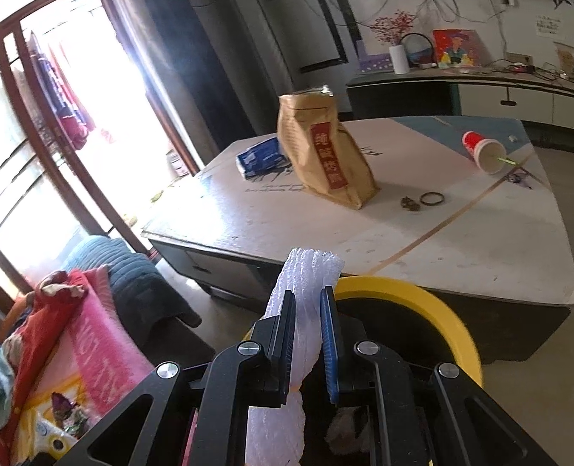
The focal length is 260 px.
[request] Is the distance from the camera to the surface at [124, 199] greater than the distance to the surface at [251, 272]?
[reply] yes
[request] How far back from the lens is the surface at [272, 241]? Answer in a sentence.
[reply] I'd say 57.3 cm.
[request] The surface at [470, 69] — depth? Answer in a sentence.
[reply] The camera is 107.8 cm from the surface at [470, 69].
